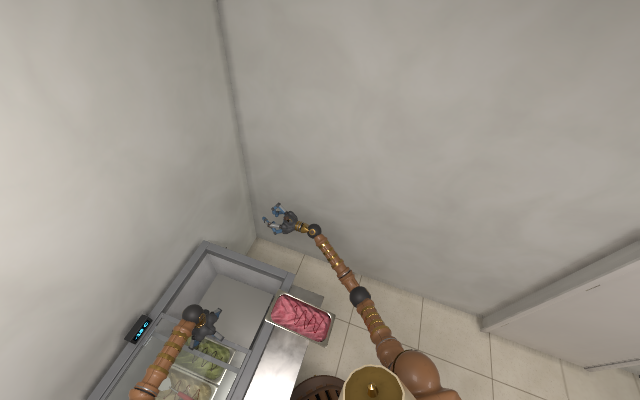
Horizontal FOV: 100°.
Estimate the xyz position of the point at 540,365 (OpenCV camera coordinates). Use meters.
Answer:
(1.817, 1.364, 2.223)

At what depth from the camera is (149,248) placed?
1.266 m

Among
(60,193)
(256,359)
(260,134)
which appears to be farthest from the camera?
(260,134)

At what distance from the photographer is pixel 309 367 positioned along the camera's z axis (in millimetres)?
2060

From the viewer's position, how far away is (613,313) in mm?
1640

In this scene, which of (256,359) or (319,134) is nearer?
(256,359)

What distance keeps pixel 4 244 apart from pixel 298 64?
1189mm

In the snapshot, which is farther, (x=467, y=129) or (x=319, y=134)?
(x=319, y=134)

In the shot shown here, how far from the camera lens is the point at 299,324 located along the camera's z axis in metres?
1.342

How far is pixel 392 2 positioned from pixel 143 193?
1222 mm

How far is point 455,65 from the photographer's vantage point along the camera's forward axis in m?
1.056

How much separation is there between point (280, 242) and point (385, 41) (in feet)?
6.520

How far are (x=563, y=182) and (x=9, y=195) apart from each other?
6.617 feet

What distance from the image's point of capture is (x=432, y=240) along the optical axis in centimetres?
186.5

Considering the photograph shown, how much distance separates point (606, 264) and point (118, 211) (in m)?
2.386

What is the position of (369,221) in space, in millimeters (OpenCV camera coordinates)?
(356, 155, 1941)

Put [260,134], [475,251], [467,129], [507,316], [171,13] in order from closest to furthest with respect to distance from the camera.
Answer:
[171,13], [467,129], [260,134], [475,251], [507,316]

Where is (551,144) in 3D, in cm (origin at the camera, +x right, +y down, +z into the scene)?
(98.8, -23.7, 115.2)

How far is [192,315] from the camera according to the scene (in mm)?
1078

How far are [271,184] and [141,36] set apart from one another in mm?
1208

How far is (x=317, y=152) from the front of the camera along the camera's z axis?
162.4 cm

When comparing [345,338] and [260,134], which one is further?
[345,338]

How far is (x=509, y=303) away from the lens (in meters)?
2.109
